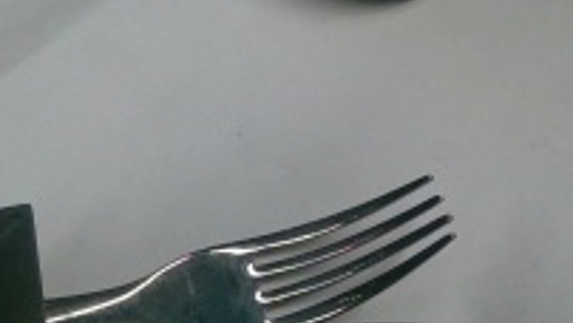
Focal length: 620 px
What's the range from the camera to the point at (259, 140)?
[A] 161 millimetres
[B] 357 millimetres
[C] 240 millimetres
[A]
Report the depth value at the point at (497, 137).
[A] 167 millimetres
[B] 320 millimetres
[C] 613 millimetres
[A]
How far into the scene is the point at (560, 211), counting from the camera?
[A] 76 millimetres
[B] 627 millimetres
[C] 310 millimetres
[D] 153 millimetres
[D]
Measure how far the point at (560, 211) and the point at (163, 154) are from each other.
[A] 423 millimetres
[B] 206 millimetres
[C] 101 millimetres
[C]
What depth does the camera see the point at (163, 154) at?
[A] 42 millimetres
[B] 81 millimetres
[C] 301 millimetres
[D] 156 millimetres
[D]
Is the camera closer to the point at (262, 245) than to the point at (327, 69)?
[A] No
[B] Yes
[B]
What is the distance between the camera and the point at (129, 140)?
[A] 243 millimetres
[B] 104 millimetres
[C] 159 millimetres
[C]
